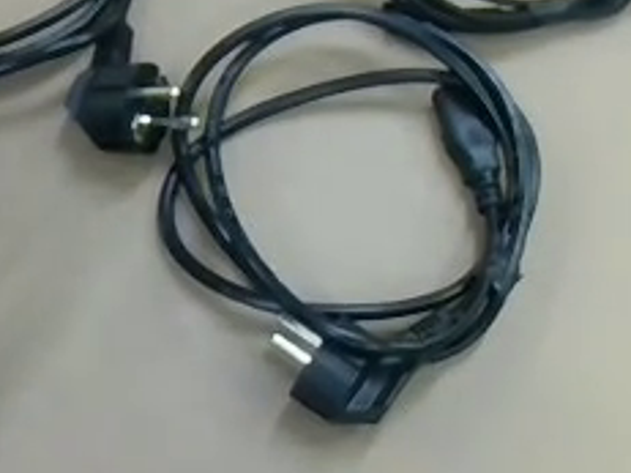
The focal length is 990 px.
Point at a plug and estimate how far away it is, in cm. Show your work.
Location: (351, 392)
Edge pixels: (319, 415), (343, 351)
Size in pixels = sqrt((343 - 319)^2 + (415 - 351)^2) = 68 px
Physical size ≈ 2.5 cm
Depth = focal length * physical size / size in pixels = 990 * 2.5 / 68 = 36.4 cm
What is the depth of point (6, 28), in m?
0.42
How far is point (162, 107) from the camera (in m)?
0.39
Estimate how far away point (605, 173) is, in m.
0.42
